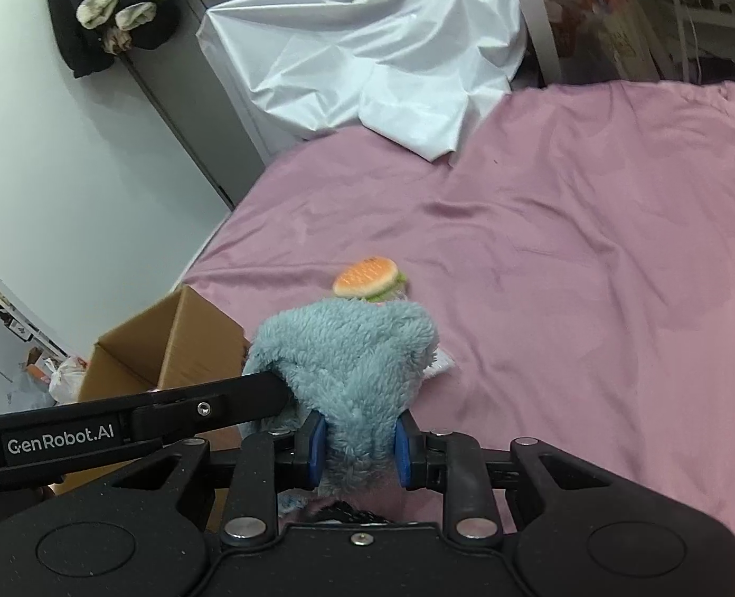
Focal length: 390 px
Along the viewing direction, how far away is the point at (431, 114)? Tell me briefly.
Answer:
Maybe 51.0 centimetres.
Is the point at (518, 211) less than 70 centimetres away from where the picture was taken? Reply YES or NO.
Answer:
YES
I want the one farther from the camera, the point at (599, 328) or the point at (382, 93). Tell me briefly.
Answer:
The point at (382, 93) is farther.
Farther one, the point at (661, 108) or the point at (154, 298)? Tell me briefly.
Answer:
The point at (154, 298) is further.
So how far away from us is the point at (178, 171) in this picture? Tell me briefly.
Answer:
I'd say 146.2 centimetres.
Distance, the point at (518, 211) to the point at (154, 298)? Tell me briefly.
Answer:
~144.8 centimetres
